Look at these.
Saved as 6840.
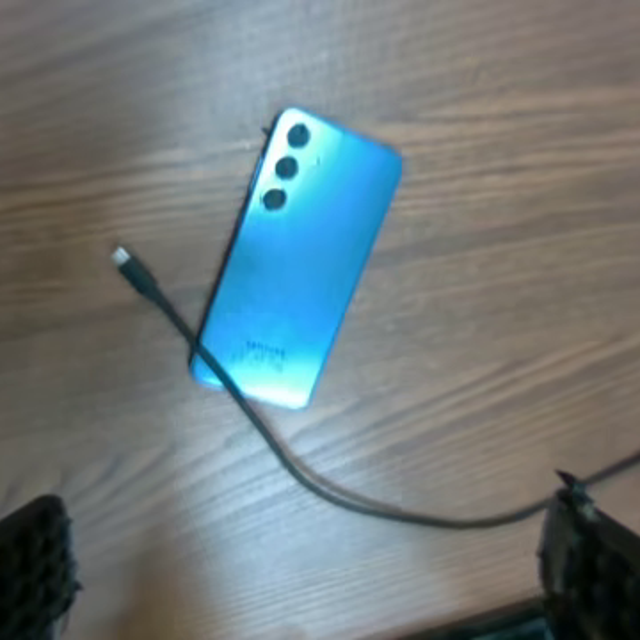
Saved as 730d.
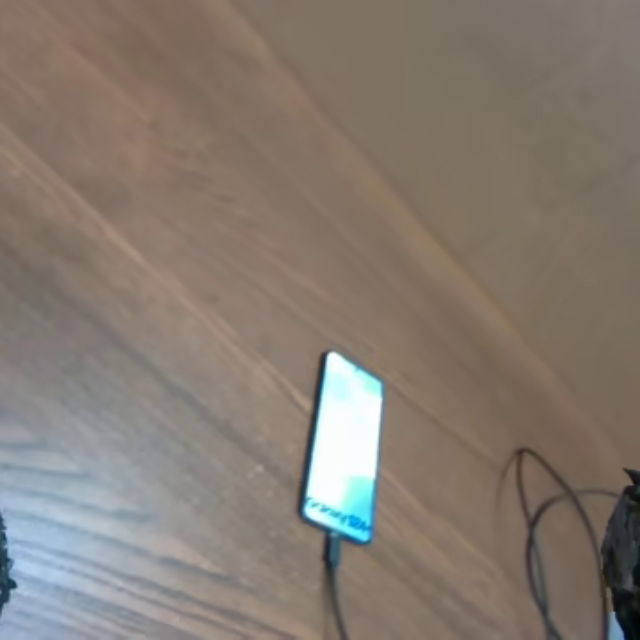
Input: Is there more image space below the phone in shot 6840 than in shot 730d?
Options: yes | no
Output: yes
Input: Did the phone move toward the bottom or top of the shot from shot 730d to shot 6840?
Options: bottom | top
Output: top
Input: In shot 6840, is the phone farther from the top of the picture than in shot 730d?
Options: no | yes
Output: no
